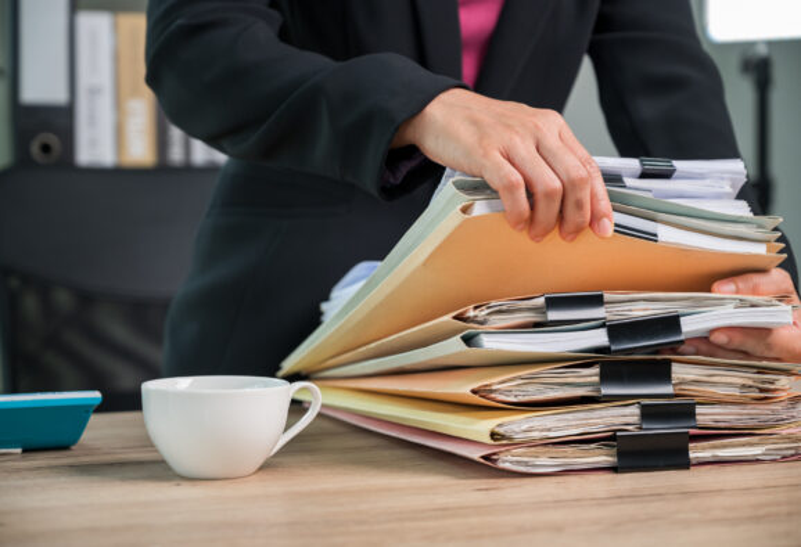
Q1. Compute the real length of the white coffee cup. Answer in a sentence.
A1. From one end to the other, the white coffee cup is roughly 10.7 cm.

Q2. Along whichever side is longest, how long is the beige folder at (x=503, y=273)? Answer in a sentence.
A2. In real life, the beige folder at (x=503, y=273) is about 33.8 cm long.

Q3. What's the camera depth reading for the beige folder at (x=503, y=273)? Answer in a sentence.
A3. The z-distance from the camera to the beige folder at (x=503, y=273) is 84.8 cm.

